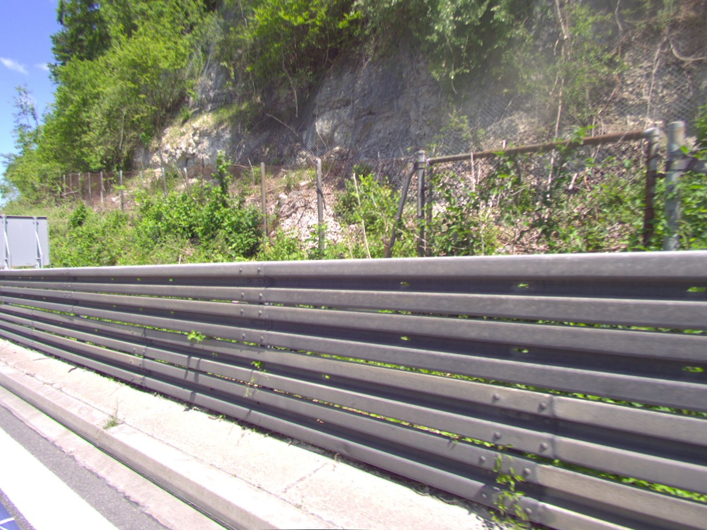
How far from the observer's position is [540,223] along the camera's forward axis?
3.72 metres

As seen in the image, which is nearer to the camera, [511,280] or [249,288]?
[511,280]

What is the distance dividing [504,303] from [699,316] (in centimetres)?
73

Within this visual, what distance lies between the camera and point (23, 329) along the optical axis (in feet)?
23.8

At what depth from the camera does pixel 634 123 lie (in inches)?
124

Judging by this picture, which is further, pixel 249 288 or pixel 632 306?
pixel 249 288

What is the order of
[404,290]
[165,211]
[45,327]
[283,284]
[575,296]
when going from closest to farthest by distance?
[575,296]
[404,290]
[283,284]
[45,327]
[165,211]

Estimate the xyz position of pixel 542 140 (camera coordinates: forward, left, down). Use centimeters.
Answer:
(370, -152, -98)

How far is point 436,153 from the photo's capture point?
4.75 m

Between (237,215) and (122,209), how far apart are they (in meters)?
9.60

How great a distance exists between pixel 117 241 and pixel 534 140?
14.3m

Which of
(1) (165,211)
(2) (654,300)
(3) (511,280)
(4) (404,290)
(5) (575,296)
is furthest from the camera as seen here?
(1) (165,211)

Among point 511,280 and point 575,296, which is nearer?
point 575,296

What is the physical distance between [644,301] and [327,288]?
168cm

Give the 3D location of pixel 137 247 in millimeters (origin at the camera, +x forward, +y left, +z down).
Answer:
(11759, 5974, -479)

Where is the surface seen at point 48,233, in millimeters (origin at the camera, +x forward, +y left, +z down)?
(11124, 8114, -806)

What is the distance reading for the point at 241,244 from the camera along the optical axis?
9016 mm

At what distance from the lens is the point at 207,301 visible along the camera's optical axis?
15.2 ft

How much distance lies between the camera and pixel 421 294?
251cm

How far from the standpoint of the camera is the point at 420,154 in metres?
4.86

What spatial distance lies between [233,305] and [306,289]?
76.8 inches

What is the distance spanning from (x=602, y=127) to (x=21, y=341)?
8.79 m

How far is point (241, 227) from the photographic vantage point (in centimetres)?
955
